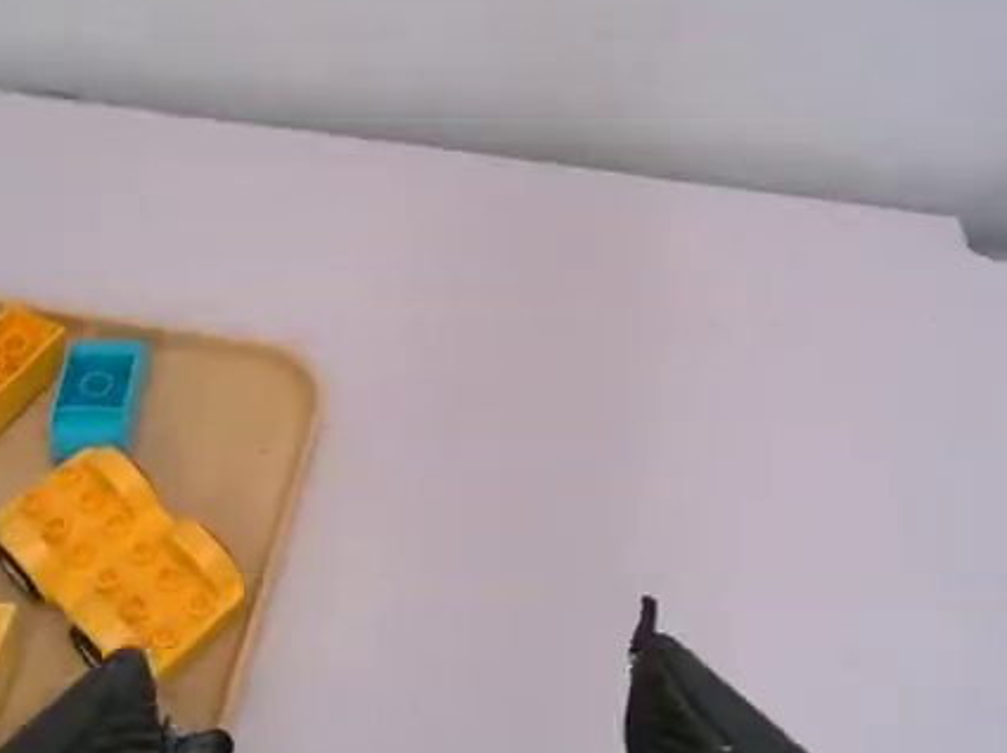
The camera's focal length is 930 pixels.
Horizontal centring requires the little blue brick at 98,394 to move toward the right.
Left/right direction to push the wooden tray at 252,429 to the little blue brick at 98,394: left.
